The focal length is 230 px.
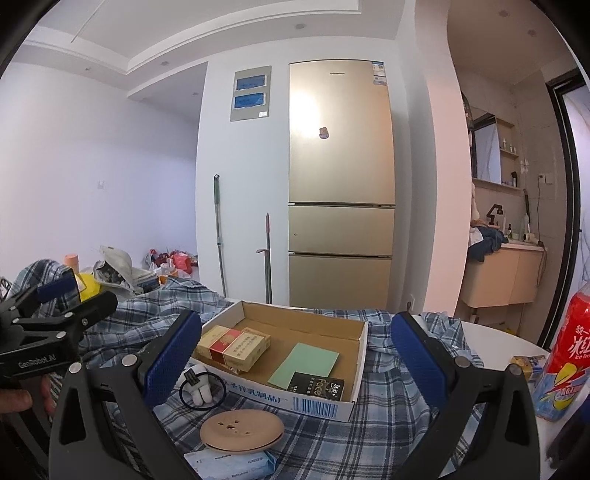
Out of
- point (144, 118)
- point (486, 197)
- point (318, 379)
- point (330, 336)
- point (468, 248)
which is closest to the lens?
point (318, 379)

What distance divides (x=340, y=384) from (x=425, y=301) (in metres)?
1.147

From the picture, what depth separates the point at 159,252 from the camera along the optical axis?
2.902 meters

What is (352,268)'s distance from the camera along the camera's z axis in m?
1.098

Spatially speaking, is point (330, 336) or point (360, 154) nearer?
point (330, 336)

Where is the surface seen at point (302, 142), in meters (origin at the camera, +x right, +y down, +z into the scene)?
(0.040, -0.515, 1.047)

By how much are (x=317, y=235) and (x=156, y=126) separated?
9.978ft

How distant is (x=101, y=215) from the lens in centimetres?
192.5

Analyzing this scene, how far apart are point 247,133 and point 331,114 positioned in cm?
85.7

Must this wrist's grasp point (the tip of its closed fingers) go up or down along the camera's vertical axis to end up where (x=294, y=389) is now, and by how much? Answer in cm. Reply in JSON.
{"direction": "down", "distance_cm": 13.0}

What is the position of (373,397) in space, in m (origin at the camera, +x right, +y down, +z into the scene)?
(0.100, 0.192, 0.228)

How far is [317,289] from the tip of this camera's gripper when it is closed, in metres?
1.054

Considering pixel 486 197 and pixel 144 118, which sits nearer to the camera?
pixel 486 197

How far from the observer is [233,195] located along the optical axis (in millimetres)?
1718

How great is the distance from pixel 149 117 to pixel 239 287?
271.3 cm

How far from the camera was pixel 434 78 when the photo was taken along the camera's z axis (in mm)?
863

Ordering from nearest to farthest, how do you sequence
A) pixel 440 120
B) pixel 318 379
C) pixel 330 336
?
pixel 318 379 → pixel 330 336 → pixel 440 120

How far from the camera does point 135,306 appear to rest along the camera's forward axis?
1.166 feet

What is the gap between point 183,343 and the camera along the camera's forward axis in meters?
0.083

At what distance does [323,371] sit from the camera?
0.281 metres

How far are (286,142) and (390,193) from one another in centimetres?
91.8

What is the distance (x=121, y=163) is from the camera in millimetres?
2096

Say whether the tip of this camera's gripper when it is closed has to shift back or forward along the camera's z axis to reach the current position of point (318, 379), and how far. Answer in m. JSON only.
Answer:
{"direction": "forward", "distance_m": 0.116}

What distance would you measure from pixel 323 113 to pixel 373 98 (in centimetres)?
27.9

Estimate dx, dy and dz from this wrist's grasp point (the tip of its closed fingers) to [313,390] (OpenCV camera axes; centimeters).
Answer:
(2.1, 13.0, 9.5)

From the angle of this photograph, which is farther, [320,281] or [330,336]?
[320,281]

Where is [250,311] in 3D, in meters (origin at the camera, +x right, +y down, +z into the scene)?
(-0.086, 0.127, 0.427)
